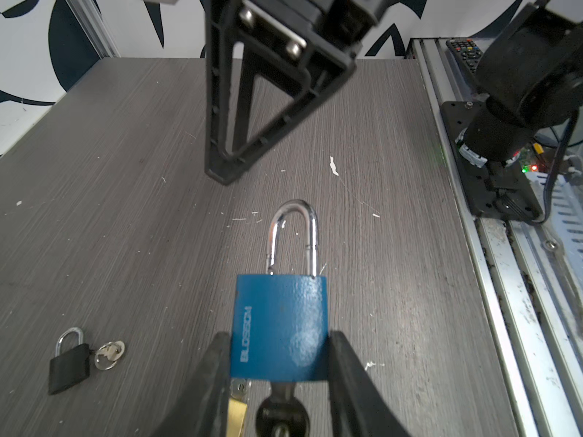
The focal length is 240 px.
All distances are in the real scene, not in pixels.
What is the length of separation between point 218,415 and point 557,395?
29.0 cm

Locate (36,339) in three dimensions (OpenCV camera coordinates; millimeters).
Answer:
(-267, 118, 244)

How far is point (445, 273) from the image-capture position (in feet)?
0.90

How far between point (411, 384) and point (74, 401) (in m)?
0.30

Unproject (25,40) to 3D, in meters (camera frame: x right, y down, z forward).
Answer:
(-0.521, -0.324, 0.434)

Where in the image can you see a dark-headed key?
(281, 414)

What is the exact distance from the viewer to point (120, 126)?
418 millimetres

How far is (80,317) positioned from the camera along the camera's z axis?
0.833 ft

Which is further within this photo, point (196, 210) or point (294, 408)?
point (196, 210)

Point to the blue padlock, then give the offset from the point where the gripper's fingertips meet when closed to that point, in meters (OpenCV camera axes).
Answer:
(280, 325), offset (0.002, -0.010, -0.004)

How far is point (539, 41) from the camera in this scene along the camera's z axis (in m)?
0.23

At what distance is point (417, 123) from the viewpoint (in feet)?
1.29

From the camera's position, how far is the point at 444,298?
260 mm

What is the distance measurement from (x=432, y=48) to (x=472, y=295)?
0.48m

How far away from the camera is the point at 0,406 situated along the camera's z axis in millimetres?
216

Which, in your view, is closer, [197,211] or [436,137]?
[197,211]

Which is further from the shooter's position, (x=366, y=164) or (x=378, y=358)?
(x=366, y=164)

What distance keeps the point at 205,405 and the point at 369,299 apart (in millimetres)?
224

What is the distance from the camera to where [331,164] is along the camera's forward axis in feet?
1.17
